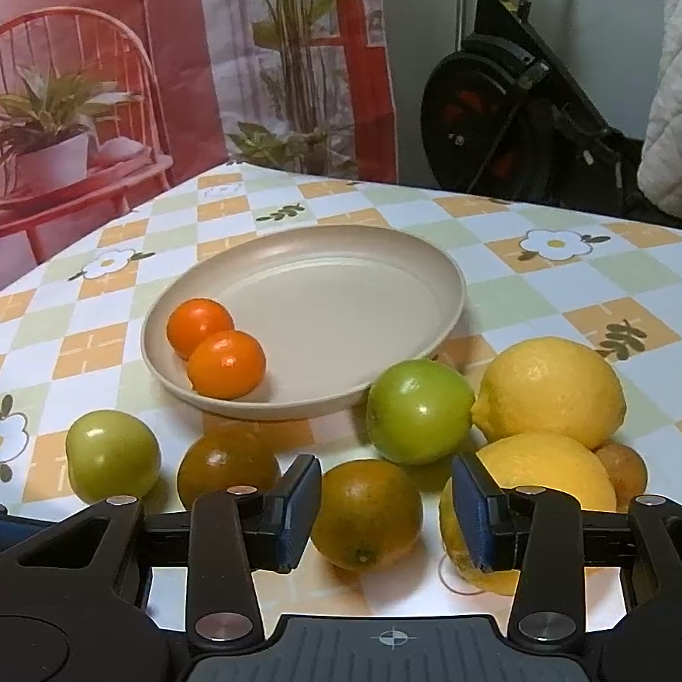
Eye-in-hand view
Query: Suppose a straight sweep across the picture passes the green fruit at [418, 405] and then the orange fruit at [226, 366]. Does it end on the left or right side?
Result: Left
Query: If a push sent the green fruit at [418, 405] sliding away from the orange fruit at [226, 366], which direction would it head from the camera's viewpoint, right or left?
Result: Right
